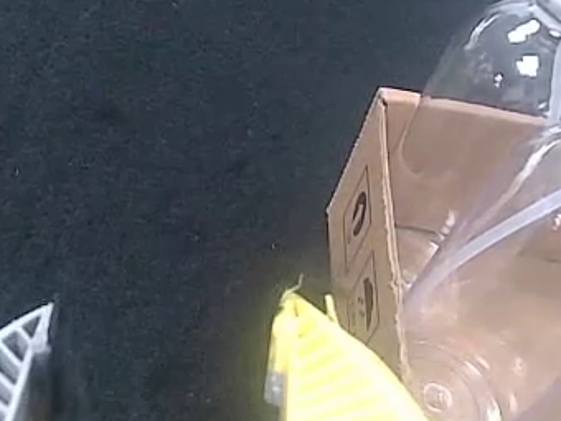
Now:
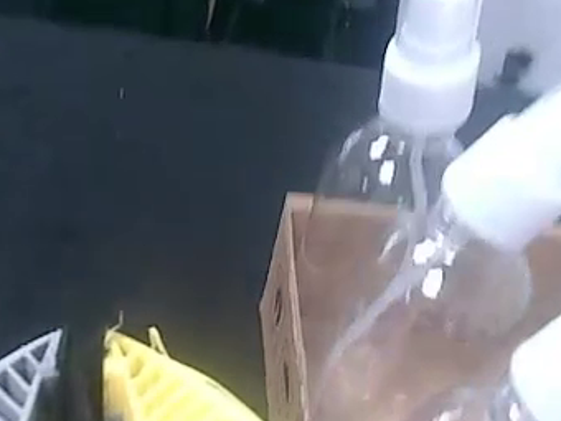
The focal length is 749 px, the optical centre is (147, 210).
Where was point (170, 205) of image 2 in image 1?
[226, 91]
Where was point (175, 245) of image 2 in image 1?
[230, 137]
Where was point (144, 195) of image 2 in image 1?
[196, 78]
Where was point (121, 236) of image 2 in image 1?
[169, 123]
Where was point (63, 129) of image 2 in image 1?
out of view
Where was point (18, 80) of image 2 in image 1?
out of view
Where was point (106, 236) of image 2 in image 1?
[152, 121]
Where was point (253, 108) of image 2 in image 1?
out of view
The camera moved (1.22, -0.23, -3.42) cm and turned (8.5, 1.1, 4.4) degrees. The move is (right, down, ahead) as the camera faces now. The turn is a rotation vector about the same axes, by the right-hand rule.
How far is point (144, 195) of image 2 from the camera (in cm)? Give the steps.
Same point in image 1: (196, 78)
Lens distortion: small
Without the rotation = (196, 78) rotated by (-8.5, -1.1, -4.4) degrees = (175, 188)
Shift in x = 175 - 144 = 31 px
Pixels from centre = 175 - 147 = 28 px
Depth = (focal length * move right - pixels from centre * move ahead) / shift = (749 * 1.22 - 28 * (-3.42)) / 31 = (913.78 - (-95.76)) / 31 = 1009.54 / 31 = 32.6 cm
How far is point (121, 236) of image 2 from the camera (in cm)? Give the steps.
Same point in image 1: (169, 123)
Lens distortion: small
Without the rotation = (169, 123) rotated by (-8.5, -1.1, -4.4) degrees = (152, 234)
Shift in x = 152 - 121 = 31 px
Pixels from centre = 152 - 147 = 5 px
Depth = (focal length * move right - pixels from centre * move ahead) / shift = (749 * 1.22 - 5 * (-3.42)) / 31 = (913.78 - (-17.1)) / 31 = 930.88 / 31 = 30.0 cm
